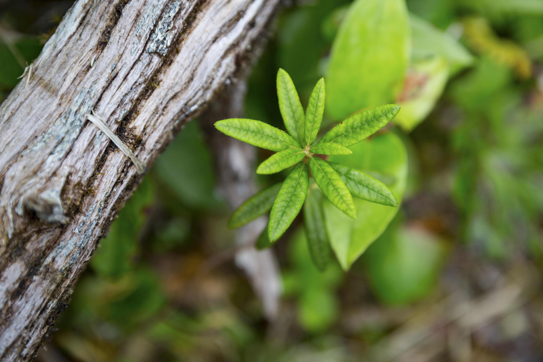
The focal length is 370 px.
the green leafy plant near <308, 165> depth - 15.9 centimetres
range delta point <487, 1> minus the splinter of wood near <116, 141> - 14.0 centimetres
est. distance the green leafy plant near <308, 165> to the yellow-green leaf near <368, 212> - 5.7 centimetres
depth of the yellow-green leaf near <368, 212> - 19.6 centimetres
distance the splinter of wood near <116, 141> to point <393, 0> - 16.2 centimetres
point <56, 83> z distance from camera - 14.9 centimetres
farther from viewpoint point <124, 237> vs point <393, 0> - point <124, 237>
